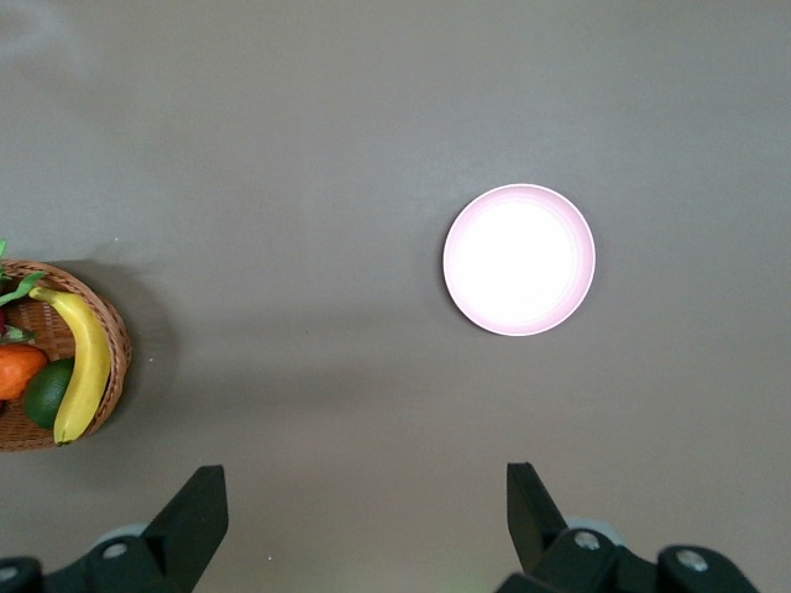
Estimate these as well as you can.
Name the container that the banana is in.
A wicker basket
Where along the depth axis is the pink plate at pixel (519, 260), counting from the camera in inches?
24.9
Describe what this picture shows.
A gray surface holds a round plate with a pink rim and, at the left edge, a wicker basket of fruit including a banana, with two black gripper fingers at the bottom.
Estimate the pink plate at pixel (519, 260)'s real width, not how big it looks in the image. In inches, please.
7.9
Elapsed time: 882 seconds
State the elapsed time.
882 seconds
